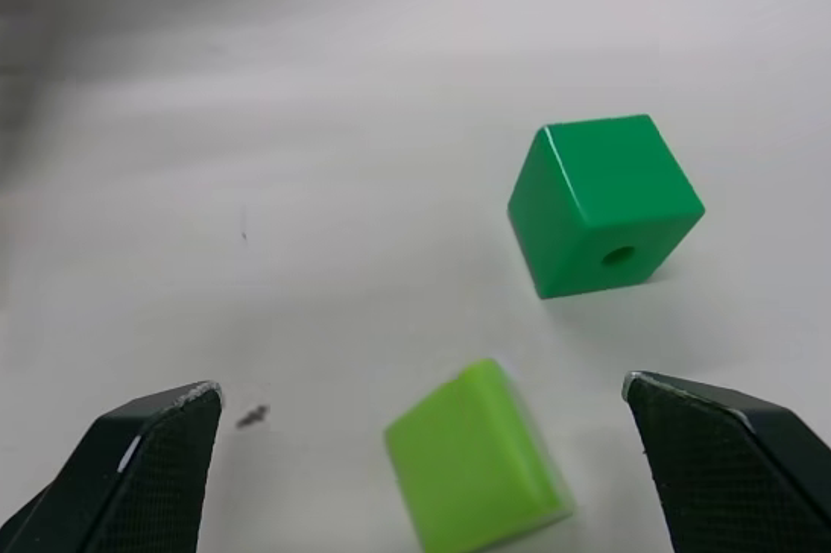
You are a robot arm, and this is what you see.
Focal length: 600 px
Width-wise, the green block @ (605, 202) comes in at 0.04 m.
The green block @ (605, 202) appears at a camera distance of 0.11 m.
